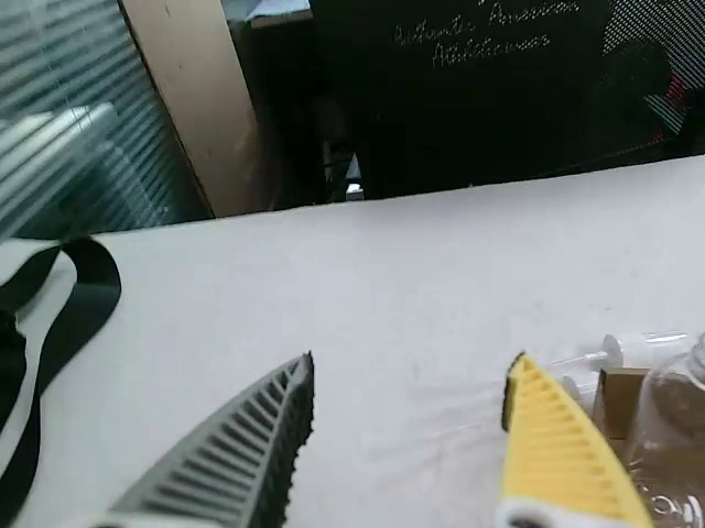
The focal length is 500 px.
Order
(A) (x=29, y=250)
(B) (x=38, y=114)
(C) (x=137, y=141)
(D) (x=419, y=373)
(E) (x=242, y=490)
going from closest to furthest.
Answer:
(E) (x=242, y=490) < (D) (x=419, y=373) < (A) (x=29, y=250) < (B) (x=38, y=114) < (C) (x=137, y=141)

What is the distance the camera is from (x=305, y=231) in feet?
1.546

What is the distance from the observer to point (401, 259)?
1.353ft

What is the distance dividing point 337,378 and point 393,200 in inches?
8.26

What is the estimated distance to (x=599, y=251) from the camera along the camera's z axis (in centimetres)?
37.4

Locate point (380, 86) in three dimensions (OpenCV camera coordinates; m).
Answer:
(0.029, -0.195, 0.545)

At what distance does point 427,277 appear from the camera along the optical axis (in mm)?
389

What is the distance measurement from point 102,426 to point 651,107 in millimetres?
615

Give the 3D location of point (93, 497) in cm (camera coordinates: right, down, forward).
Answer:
(-15.6, 14.0, 29.9)

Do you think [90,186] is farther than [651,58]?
Yes

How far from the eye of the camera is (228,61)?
3.900ft

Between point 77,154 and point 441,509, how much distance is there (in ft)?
2.729

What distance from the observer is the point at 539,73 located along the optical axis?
50.3 cm

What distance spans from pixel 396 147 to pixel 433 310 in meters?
0.309

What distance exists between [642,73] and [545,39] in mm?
124

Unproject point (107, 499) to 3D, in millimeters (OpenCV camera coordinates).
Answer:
(-146, 140, 296)

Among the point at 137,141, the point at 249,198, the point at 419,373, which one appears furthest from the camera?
the point at 249,198

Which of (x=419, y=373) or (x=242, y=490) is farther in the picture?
(x=419, y=373)

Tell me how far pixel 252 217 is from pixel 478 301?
0.842 ft

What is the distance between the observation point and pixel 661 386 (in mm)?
195

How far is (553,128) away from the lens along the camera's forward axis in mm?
557

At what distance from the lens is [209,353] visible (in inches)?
14.61

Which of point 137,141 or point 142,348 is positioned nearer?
point 142,348
